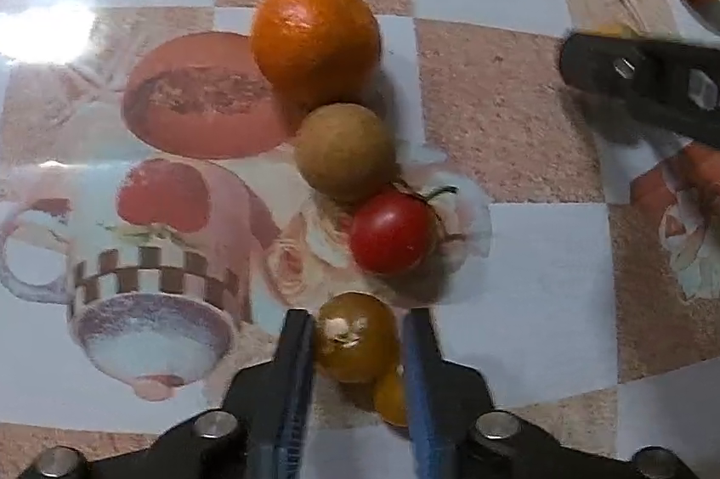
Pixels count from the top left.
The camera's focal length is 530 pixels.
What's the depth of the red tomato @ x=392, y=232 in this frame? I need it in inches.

Depth: 5.1 in.

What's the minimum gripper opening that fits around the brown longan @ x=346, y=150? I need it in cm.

The brown longan @ x=346, y=150: about 2.5 cm.

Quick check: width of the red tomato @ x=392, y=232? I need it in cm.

About 2.3 cm, judging by the image.

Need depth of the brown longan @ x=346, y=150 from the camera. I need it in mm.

The brown longan @ x=346, y=150 sits about 129 mm away.

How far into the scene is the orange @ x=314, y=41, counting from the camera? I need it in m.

0.126 m, roughly.

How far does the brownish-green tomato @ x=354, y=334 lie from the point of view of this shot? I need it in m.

About 0.123 m.

